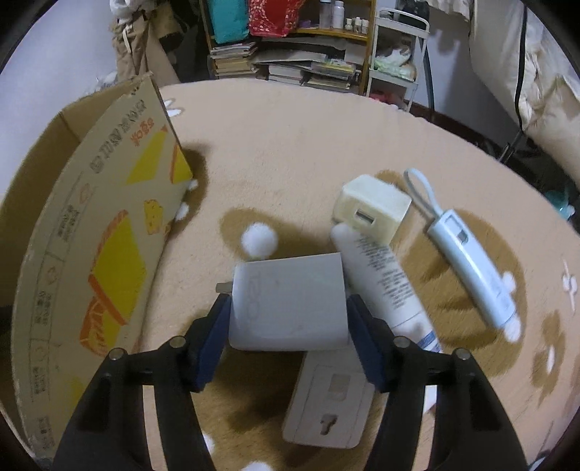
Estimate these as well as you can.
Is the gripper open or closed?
The gripper's fingers are apart, with a white block between their tips.
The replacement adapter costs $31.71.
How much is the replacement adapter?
The replacement adapter costs $31.71.
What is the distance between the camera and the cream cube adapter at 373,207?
134 mm
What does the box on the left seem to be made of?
It seems to be made of cardboard.
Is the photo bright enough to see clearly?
Yes, the scene is well lit and the objects on the table are easy to see.
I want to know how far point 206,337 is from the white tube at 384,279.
103 mm
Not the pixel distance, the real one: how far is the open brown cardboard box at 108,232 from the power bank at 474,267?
242 mm
